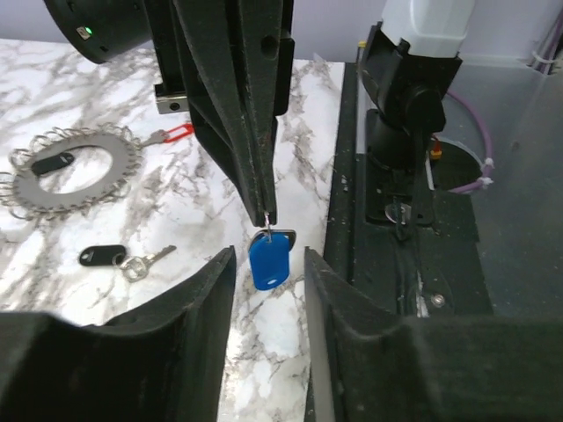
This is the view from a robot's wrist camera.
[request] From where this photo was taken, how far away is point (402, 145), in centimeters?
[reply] 36.4 cm.
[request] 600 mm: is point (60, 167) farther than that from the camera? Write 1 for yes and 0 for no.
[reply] 0
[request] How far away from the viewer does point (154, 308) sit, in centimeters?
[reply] 8.4 cm.
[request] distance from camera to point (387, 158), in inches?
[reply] 15.2 in.
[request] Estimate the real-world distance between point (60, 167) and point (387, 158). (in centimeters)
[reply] 39.1 cm.
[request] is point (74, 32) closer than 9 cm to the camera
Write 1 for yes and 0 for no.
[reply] 0
